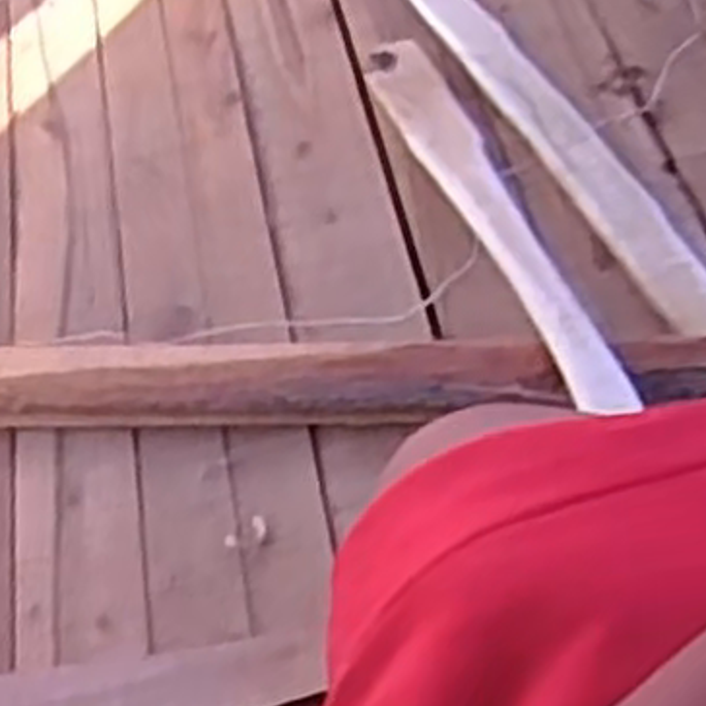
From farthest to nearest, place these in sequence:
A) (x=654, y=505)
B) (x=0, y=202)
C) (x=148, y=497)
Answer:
(x=0, y=202)
(x=148, y=497)
(x=654, y=505)

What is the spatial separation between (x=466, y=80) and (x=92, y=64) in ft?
0.979

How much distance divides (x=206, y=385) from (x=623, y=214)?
0.290 m

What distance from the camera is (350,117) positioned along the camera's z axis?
1046mm

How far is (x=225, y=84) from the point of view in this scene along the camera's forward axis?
1.078 metres

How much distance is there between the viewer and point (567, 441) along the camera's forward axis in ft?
1.897

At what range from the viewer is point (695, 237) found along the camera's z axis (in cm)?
89.8

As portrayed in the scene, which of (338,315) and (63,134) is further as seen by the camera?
(63,134)

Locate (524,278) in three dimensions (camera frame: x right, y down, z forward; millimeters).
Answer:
(103, -45, 847)

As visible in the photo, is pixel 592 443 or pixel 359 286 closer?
pixel 592 443

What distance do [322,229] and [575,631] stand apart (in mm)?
485

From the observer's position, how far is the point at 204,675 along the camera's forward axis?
72.2cm

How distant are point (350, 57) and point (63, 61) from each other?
0.224 metres

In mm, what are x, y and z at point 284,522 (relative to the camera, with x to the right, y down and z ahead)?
(-37, 93, 794)

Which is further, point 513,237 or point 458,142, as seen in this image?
point 458,142

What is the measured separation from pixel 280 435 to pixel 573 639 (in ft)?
1.097

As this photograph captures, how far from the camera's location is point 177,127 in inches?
41.52

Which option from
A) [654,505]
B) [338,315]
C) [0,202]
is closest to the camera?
[654,505]

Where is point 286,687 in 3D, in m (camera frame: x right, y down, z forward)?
(-0.032, 0.165, 0.714)

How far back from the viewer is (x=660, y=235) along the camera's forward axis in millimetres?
893

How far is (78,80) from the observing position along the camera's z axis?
1105 millimetres

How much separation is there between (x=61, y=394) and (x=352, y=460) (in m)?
0.179

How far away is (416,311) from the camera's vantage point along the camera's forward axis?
0.894 meters
